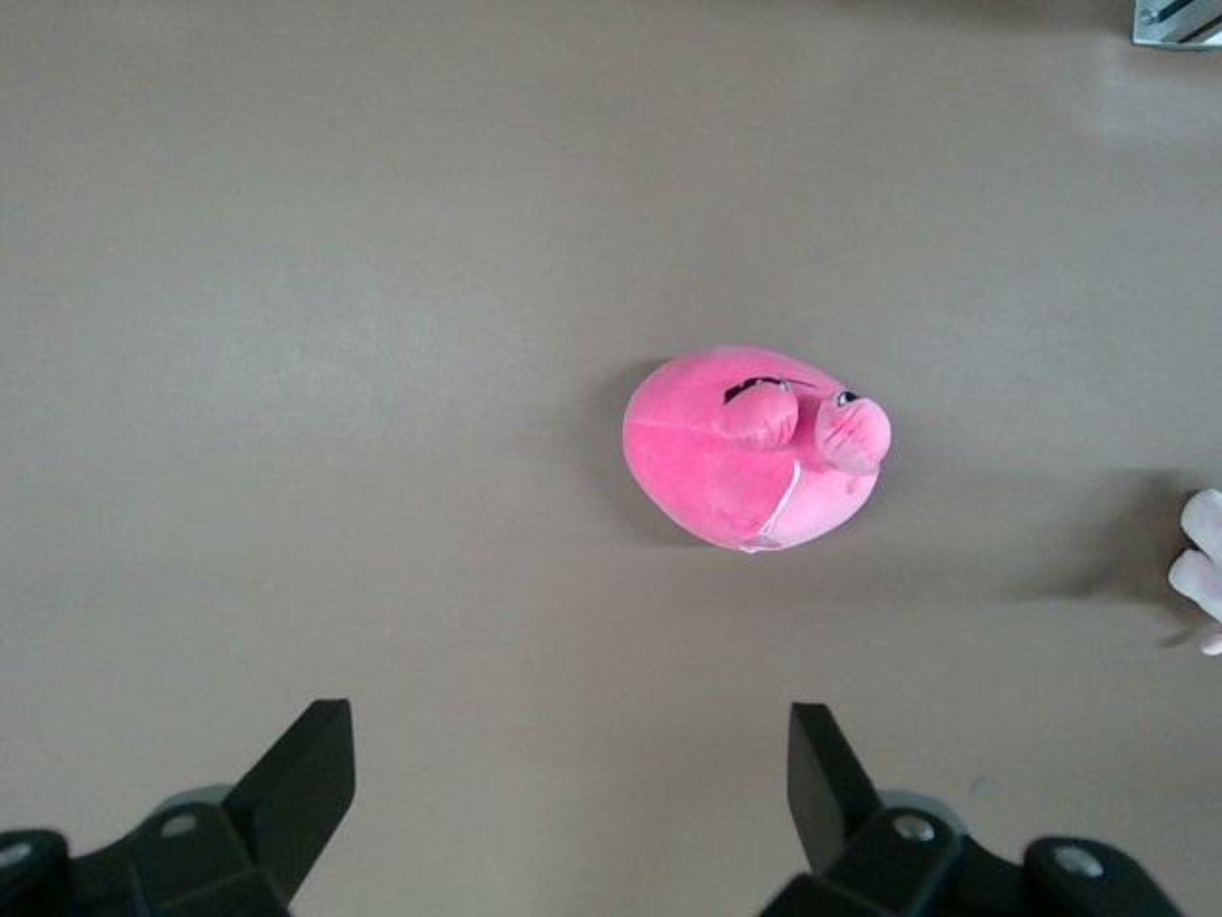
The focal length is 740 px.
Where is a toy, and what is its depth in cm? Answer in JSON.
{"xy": [1194, 574], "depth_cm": 62.9}
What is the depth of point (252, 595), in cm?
63.6
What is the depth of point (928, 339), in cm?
63.2
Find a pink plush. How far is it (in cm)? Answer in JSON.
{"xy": [749, 444], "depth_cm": 45.4}
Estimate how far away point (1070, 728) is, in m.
0.66
